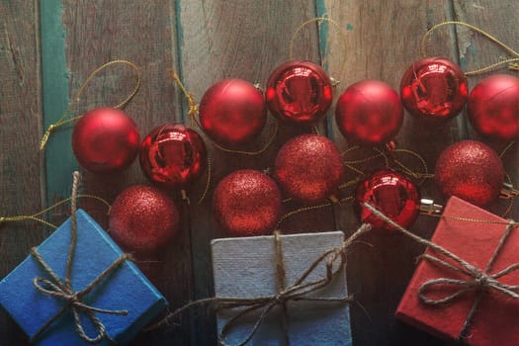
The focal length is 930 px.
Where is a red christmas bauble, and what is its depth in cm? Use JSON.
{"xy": [143, 219], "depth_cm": 67.2}
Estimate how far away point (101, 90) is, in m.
0.741
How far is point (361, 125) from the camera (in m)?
0.691
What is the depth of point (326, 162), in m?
0.675
